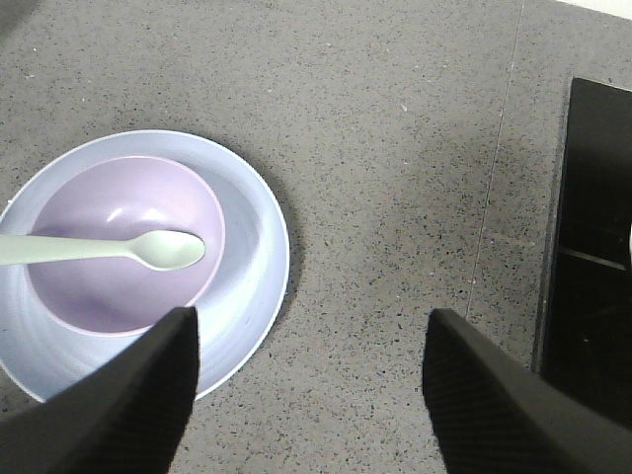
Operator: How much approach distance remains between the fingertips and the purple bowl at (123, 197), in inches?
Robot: about 11 in
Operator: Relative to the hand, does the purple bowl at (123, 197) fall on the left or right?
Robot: left
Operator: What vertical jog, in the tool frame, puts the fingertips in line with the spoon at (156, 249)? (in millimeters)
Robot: 87 mm down
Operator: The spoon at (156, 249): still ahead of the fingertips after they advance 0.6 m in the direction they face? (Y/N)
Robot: N
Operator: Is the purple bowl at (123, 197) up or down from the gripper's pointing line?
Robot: down
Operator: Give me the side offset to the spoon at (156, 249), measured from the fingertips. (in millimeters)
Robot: 121 mm left
